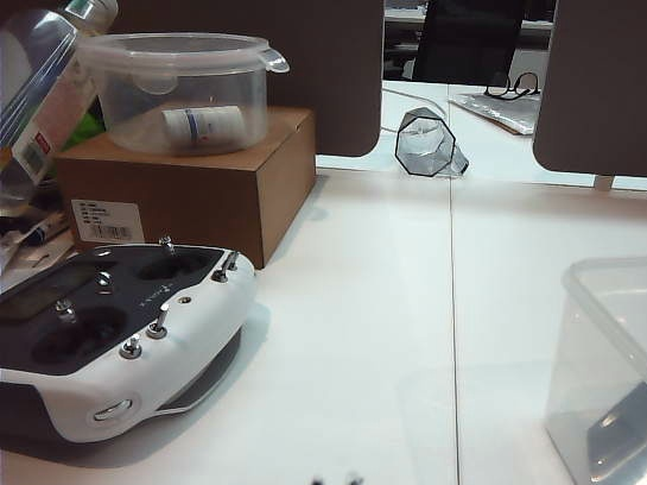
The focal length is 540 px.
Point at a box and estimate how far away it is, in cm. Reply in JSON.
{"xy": [235, 201], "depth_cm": 45.7}
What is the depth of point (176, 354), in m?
0.296
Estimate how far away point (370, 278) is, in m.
0.483
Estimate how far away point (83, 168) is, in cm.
45.3
